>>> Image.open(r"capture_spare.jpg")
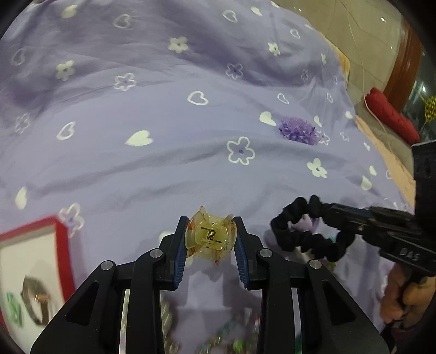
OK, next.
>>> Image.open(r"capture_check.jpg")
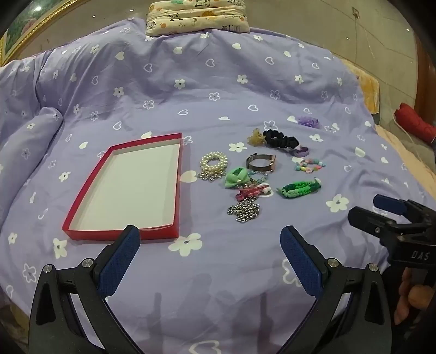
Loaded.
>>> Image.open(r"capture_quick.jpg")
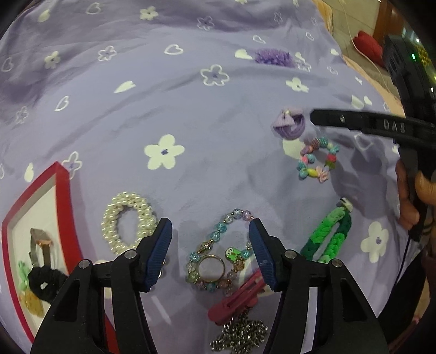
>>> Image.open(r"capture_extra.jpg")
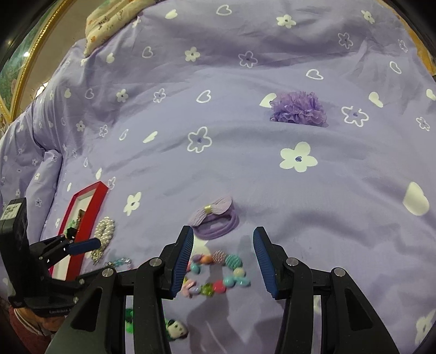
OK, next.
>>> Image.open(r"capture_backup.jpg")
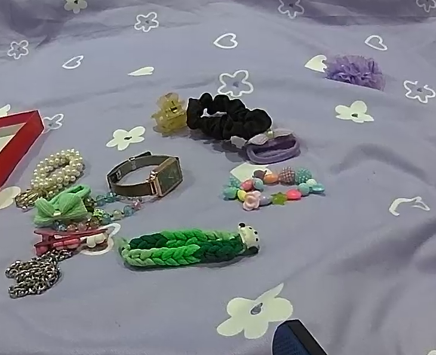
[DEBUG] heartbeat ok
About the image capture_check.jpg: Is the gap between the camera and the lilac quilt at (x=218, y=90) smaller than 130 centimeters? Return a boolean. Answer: True
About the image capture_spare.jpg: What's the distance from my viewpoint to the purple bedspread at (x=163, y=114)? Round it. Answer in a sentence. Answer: The purple bedspread at (x=163, y=114) has a depth from the camera of 25 centimeters.
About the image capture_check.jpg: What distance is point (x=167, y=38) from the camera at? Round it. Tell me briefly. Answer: The camera depth at point (x=167, y=38) is 48 centimeters.
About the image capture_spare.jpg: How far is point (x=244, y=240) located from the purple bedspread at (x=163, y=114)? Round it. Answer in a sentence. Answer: The estimated distance from the purple bedspread at (x=163, y=114) to point (x=244, y=240) is 23 centimeters.
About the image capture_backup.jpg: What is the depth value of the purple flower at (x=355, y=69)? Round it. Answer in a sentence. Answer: The range from the camera to the purple flower at (x=355, y=69) is 40 centimeters.
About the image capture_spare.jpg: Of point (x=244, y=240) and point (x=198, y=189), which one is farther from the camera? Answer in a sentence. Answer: Given point (x=198, y=189) and point (x=244, y=240), the farther one from the lens is point (x=198, y=189).
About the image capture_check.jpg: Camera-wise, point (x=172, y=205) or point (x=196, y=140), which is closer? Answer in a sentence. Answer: Comparing point (x=172, y=205) with point (x=196, y=140), the nearer to the camera is point (x=172, y=205).
